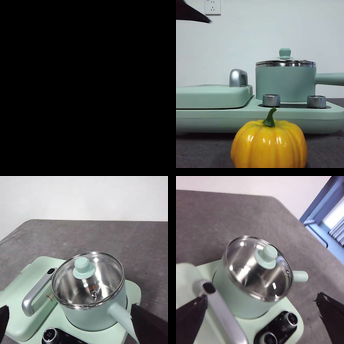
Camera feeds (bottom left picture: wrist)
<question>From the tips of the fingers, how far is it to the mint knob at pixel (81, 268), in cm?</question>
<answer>approx. 22.5 cm</answer>
